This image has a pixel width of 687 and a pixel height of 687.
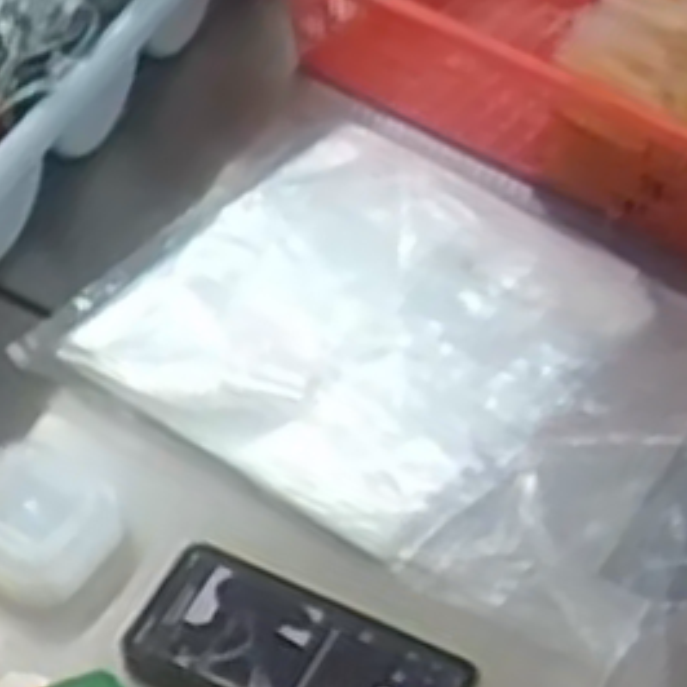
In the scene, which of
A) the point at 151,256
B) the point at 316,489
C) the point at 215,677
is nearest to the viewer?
the point at 215,677

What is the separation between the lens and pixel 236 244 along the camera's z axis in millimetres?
970

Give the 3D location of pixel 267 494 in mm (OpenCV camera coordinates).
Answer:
(-40, 78, 848)

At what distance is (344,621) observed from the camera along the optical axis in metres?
0.795

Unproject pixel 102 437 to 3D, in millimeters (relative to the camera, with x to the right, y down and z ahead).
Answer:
(-133, 52, 895)

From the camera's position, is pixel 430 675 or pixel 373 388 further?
pixel 373 388

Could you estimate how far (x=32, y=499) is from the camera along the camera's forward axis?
823 mm

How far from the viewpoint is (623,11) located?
3.359 feet

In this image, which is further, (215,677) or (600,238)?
(600,238)

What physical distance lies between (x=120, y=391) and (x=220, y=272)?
0.110m

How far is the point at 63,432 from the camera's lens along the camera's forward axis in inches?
35.34

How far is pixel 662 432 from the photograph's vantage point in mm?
819

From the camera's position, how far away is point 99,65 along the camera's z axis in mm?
1000

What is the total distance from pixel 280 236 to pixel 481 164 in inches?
6.23

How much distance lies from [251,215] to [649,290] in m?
0.238

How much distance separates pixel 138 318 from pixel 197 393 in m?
0.068

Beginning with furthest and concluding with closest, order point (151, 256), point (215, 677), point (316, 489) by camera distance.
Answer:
point (151, 256), point (316, 489), point (215, 677)

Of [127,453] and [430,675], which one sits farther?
[127,453]

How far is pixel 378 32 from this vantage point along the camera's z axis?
1087 mm

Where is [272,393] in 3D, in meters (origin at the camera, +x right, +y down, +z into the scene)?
(-0.039, 0.027, 0.888)

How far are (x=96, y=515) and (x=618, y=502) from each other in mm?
267

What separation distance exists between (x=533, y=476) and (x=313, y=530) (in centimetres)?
11.8

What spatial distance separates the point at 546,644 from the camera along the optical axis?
31.31 inches
